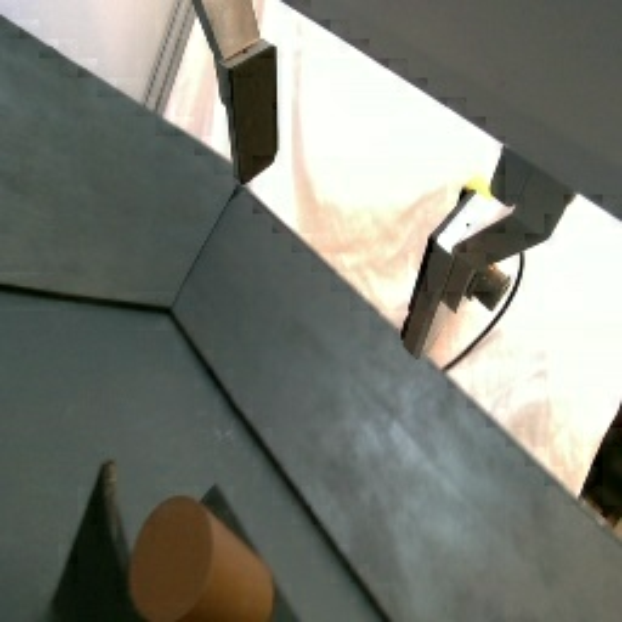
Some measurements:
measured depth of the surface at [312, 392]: 44.4 centimeters.
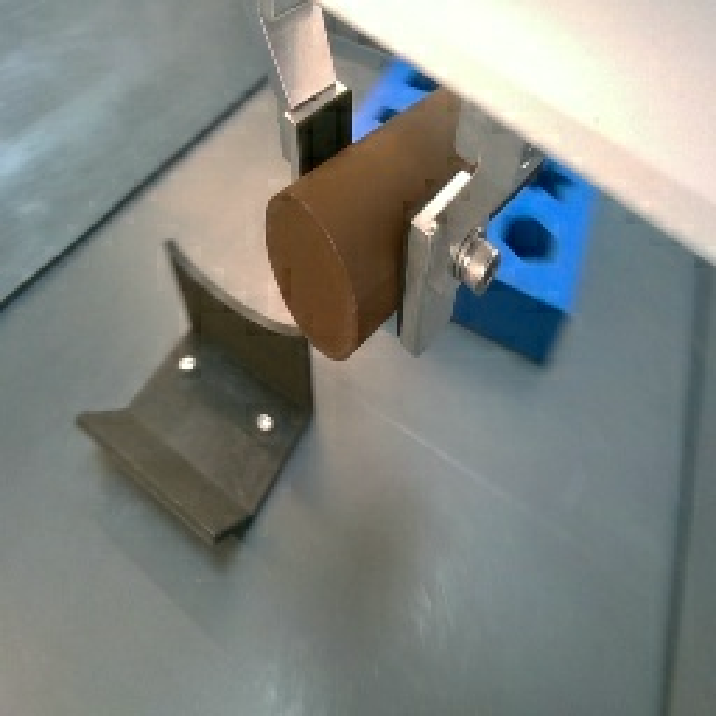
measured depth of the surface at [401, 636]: 26.0 centimeters.
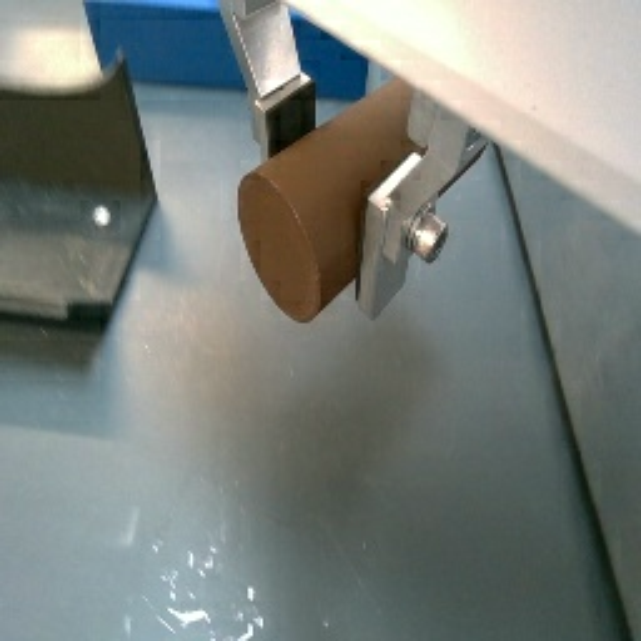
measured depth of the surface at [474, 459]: 19.2 centimeters.
